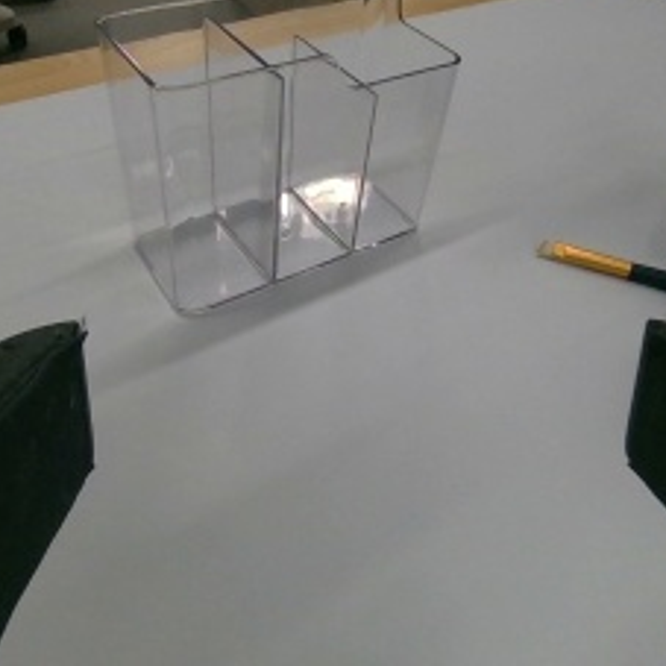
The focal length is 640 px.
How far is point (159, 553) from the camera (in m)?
0.196
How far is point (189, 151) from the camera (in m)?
0.209
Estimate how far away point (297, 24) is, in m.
0.269
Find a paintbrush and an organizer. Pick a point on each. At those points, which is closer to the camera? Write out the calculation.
Paintbrush: at (558, 250), depth ~ 30.1 cm
Organizer: at (283, 86), depth ~ 20.5 cm
Comparison: 20.5 < 30.1
Answer: organizer
